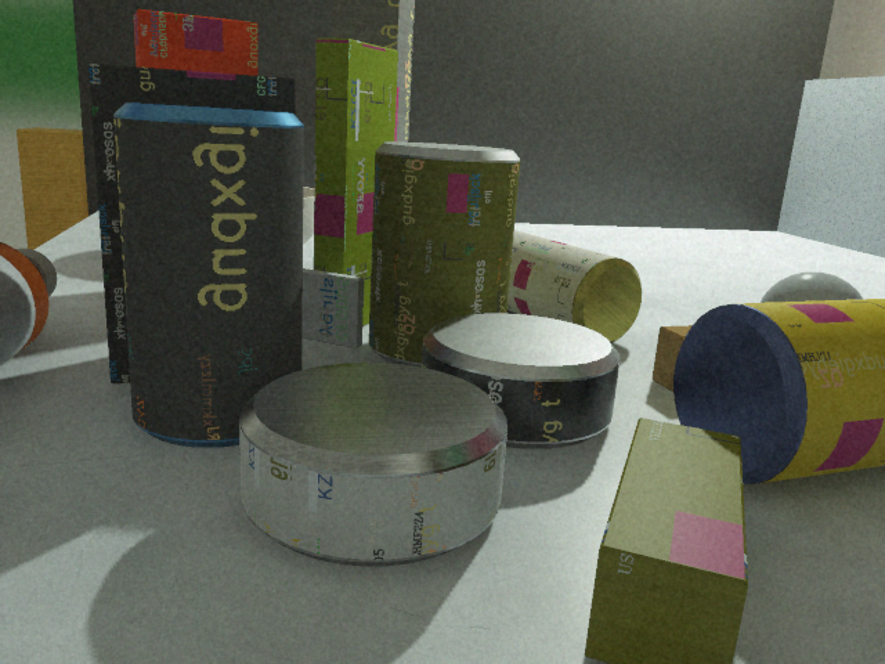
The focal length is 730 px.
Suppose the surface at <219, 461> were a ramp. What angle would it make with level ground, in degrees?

0

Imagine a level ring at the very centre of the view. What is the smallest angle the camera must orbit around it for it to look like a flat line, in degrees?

16

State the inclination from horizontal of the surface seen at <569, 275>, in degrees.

56

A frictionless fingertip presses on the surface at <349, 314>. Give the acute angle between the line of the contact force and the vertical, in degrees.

90

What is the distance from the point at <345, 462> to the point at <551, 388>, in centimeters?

10.7

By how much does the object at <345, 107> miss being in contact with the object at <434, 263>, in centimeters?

1.8

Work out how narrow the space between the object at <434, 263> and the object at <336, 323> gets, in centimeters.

0.4

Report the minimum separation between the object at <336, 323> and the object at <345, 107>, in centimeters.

0.7

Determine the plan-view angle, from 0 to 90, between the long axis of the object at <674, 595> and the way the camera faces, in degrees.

19

